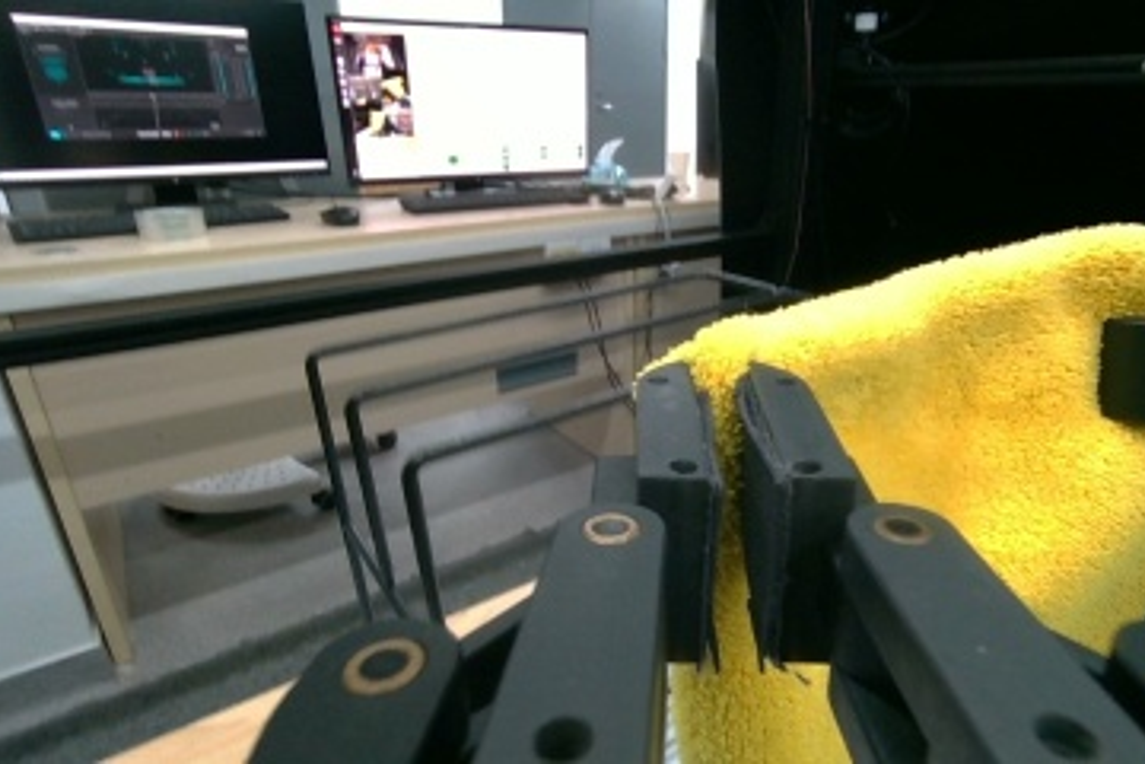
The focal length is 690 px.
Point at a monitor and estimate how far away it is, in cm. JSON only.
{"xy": [459, 93], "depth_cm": 162.3}
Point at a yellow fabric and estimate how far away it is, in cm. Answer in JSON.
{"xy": [943, 358], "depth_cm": 15.8}
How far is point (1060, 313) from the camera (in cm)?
16.1
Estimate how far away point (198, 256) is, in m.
1.134
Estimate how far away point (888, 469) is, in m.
0.151
